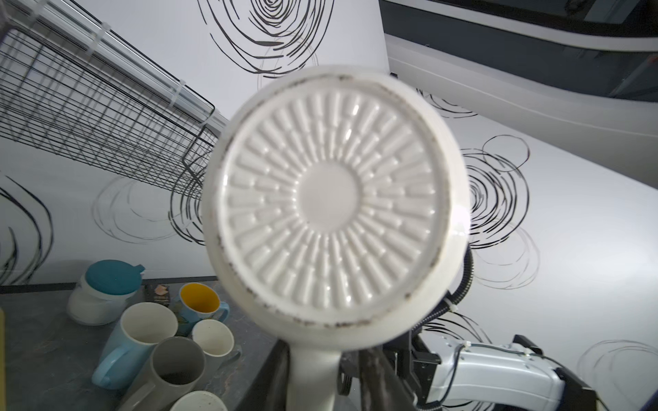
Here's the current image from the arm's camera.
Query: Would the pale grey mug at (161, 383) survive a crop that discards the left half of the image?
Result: no
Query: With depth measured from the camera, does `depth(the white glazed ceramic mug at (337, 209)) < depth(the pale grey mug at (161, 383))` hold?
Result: yes
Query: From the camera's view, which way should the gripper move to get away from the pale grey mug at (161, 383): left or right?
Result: right
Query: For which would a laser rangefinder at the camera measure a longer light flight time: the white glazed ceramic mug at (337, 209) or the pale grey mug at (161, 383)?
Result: the pale grey mug
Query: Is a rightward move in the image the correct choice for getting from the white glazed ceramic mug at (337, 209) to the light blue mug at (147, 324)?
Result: no
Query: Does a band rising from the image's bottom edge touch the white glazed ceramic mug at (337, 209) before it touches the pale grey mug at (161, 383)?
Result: no
